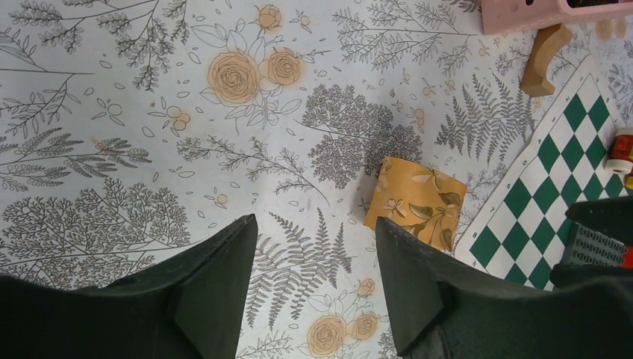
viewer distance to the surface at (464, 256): 35.6cm
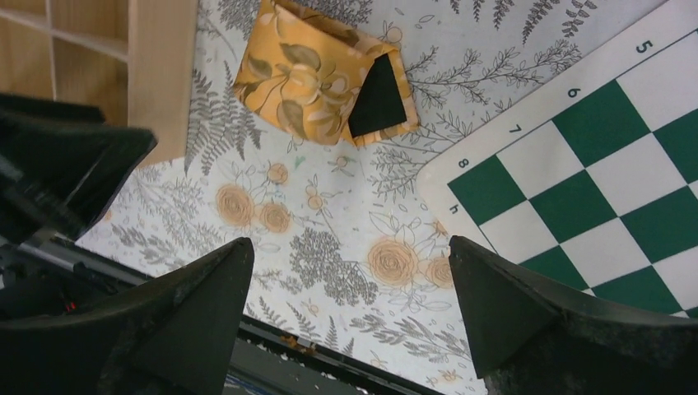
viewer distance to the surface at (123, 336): 6.7cm
